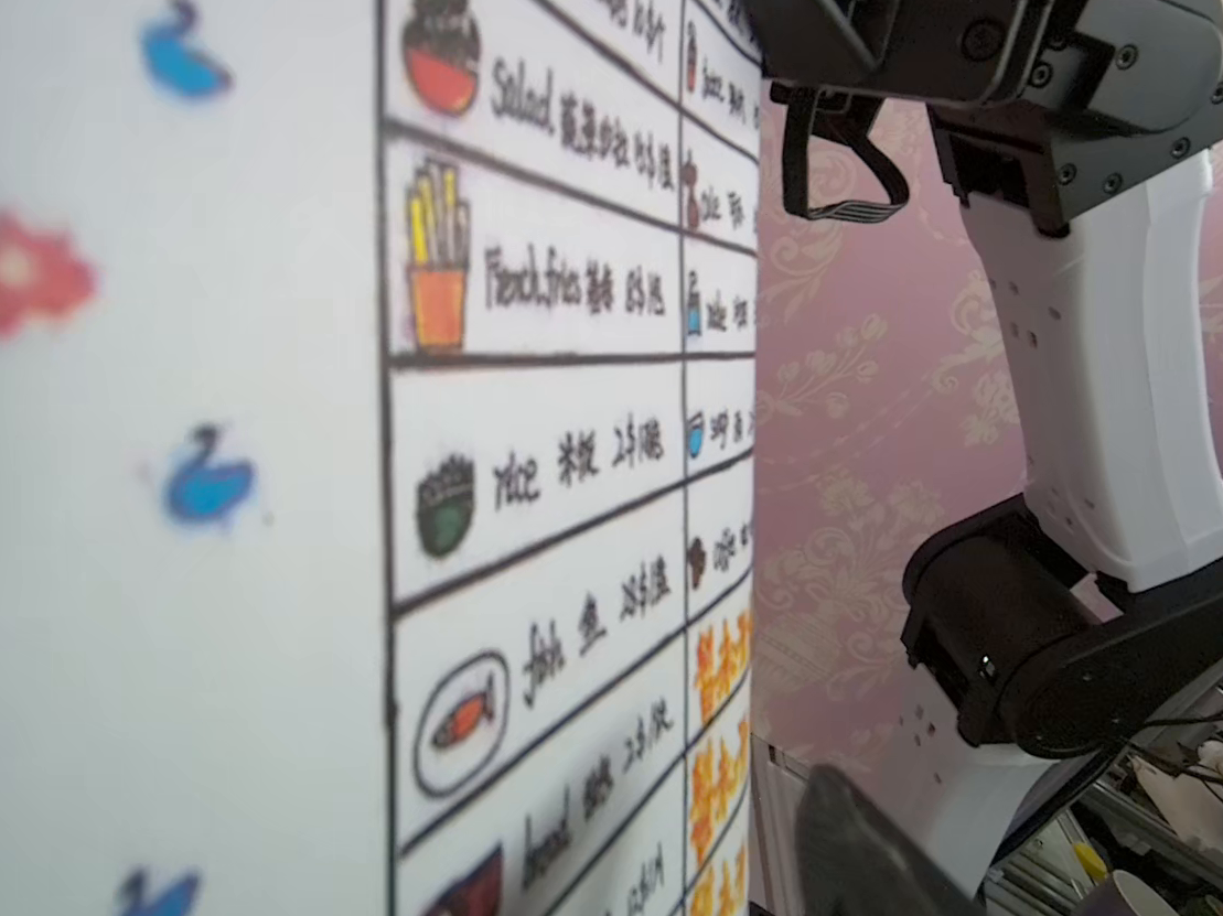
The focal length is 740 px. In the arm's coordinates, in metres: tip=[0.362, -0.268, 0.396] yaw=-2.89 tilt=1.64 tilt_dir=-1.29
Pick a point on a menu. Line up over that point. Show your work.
Menu: at (226, 420)
Where the gripper would land: (502, 803)
Gap right in the picture ≈ -0.044 m
Gap up in the picture ≈ -0.023 m, after correcting for the viewing angle (in raw pixels, the point is above the landing spot)
Picture right, in the arm's axes = (cos(yaw), sin(yaw)) = (cos(-2.89), sin(-2.89)) = (-0.969, -0.249)
Picture up, in the arm's axes = (-sin(yaw), cos(yaw)) = (0.249, -0.969)
Move = gap right × picture right + gap up × picture up = -0.044 × (-0.969, -0.249) + (-0.023) × (0.249, -0.969) = (0.037, 0.033) m
New position = tip + move = (0.362, -0.268) + (0.037, 0.033) = (0.399, -0.235) m
Distance to move = √(0.037² + 0.033²) = 0.050 m
Lined up before the move (within 0.02 m)? 0.050 ≥ 0.02, so no
